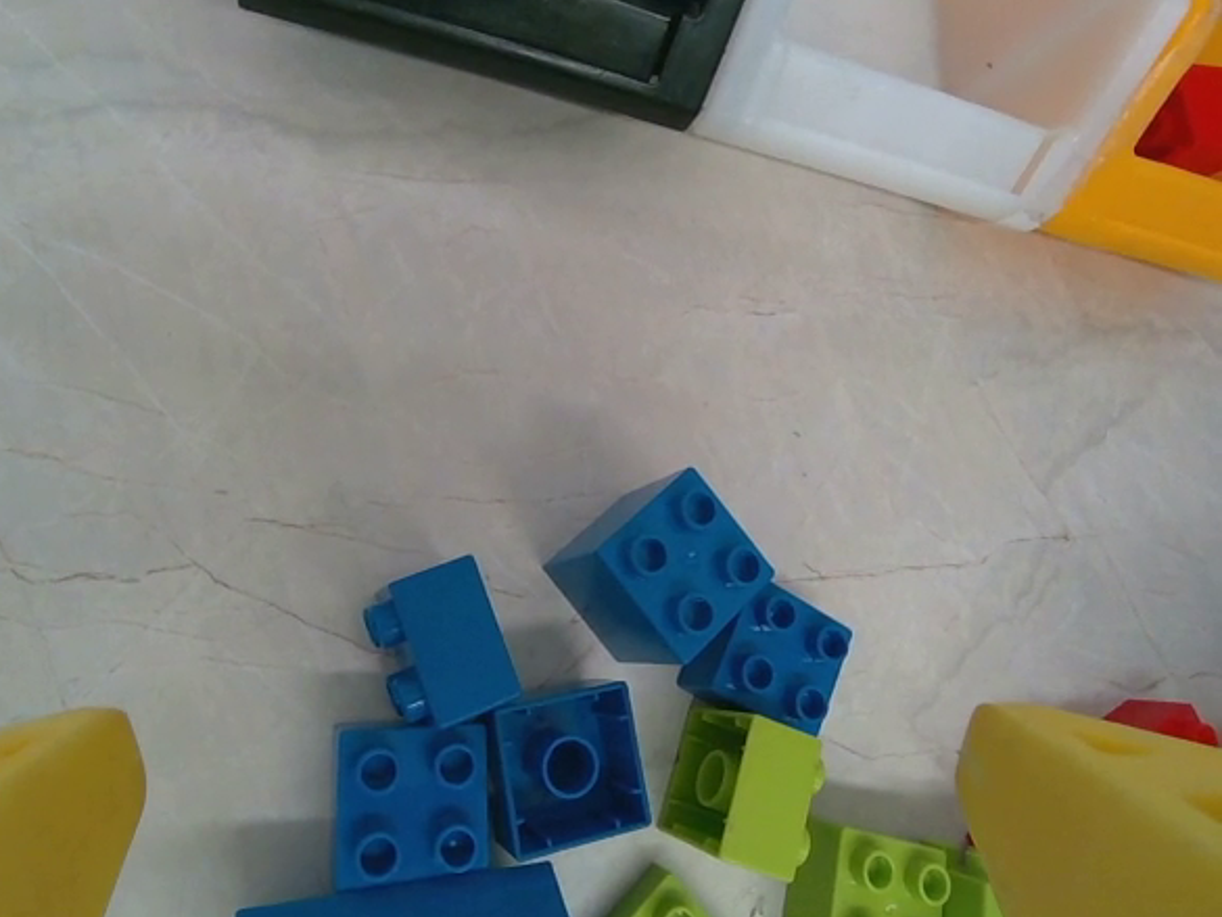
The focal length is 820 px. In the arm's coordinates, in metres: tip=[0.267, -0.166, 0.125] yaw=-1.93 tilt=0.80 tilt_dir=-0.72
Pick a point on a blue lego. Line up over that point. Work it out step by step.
Blue lego: pixel (569, 788)
Going straight down, the gripper lands at: (408, 721)
Error right in the image ≈ 0.037 m
Error up in the image ≈ -0.015 m
Image right, in the arm's axes = (cos(yaw), sin(yaw)) = (cos(-1.93), sin(-1.93)) = (-0.352, -0.936)
Image up, in the arm's axes = (-sin(yaw), cos(yaw)) = (0.936, -0.352)
Move = error right × image right + error up × image up = 0.037 × (-0.352, -0.936) + (-0.015) × (0.936, -0.352) = (-0.027, -0.029) m
New position = tip + move = (0.267, -0.166) + (-0.027, -0.029) = (0.240, -0.195) m
Distance to move = √((-0.027)² + (-0.029)²) = 0.040 m
Lined up before the move (within 0.02 m)? 0.040 ≥ 0.02, so no
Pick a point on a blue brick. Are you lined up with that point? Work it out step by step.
Blue brick: pixel (663, 569)
Going straight down, the gripper lands at: (408, 721)
Error right in the image ≈ 0.049 m
Error up in the image ≈ 0.030 m
Image right, in the arm's axes = (cos(yaw), sin(yaw)) = (cos(-1.93), sin(-1.93)) = (-0.352, -0.936)
Image up, in the arm's axes = (-sin(yaw), cos(yaw)) = (0.936, -0.352)
Move = error right × image right + error up × image up = 0.049 × (-0.352, -0.936) + 0.030 × (0.936, -0.352) = (0.011, -0.056) m
New position = tip + move = (0.267, -0.166) + (0.011, -0.056) = (0.278, -0.222) m
Distance to move = √(0.011² + (-0.056)²) = 0.057 m
Lined up (within 0.02 m)? 0.057 ≥ 0.02, so no
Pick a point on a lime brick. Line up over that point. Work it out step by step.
Lime brick: pixel (746, 782)
Going straight down, the gripper lands at: (408, 721)
Error right in the image ≈ 0.075 m
Error up in the image ≈ -0.014 m
Image right, in the arm's axes = (cos(yaw), sin(yaw)) = (cos(-1.93), sin(-1.93)) = (-0.352, -0.936)
Image up, in the arm's axes = (-sin(yaw), cos(yaw)) = (0.936, -0.352)
Move = error right × image right + error up × image up = 0.075 × (-0.352, -0.936) + (-0.014) × (0.936, -0.352) = (-0.040, -0.065) m
New position = tip + move = (0.267, -0.166) + (-0.040, -0.065) = (0.227, -0.231) m
Distance to move = √((-0.040)² + (-0.065)²) = 0.076 m
Lined up before the move (within 0.02 m)? 0.076 ≥ 0.02, so no
